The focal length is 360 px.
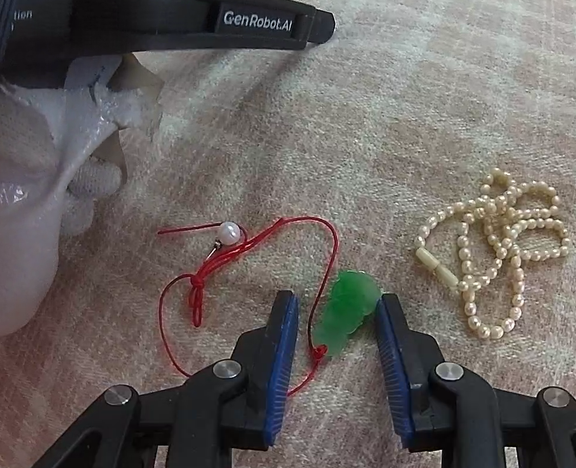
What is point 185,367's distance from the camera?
0.408ft

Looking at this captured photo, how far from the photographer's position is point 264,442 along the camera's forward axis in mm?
66

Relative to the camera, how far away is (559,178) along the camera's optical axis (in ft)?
0.39

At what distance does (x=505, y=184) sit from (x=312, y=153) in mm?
80

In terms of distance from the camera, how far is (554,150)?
122 mm

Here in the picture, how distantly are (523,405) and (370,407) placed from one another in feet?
0.18

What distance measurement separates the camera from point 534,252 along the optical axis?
0.357ft

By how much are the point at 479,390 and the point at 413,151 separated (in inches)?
3.86

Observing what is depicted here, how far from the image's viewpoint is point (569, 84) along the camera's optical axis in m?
0.13

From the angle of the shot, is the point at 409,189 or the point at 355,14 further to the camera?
the point at 355,14

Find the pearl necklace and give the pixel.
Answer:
[495,247]

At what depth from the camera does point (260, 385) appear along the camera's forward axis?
76mm

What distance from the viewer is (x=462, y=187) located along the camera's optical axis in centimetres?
12.6

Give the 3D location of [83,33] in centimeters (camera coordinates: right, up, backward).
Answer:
(-5.3, 4.8, -6.9)

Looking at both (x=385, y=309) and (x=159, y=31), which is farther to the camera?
(x=385, y=309)

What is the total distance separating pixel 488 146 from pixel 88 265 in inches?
7.23

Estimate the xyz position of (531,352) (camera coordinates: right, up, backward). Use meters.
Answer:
(0.082, -0.043, -0.099)

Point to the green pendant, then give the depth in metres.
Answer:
(349, 313), 0.116 metres

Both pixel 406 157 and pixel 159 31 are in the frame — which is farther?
pixel 406 157
